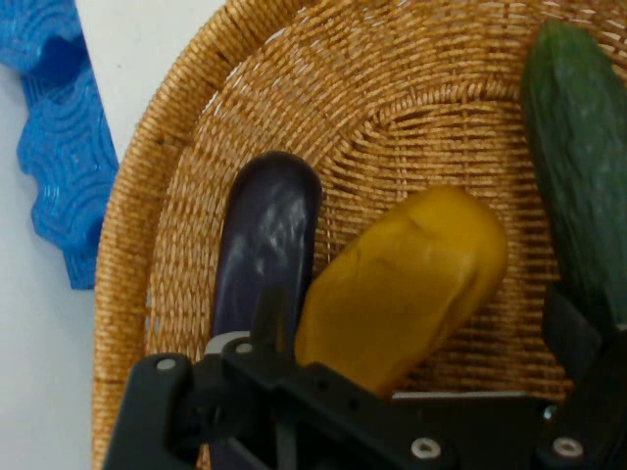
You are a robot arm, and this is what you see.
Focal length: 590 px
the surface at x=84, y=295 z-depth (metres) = 0.503
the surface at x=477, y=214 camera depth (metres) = 0.203
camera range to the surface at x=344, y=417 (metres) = 0.105
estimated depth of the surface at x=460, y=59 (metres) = 0.249
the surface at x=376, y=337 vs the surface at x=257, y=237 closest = surface at x=376, y=337
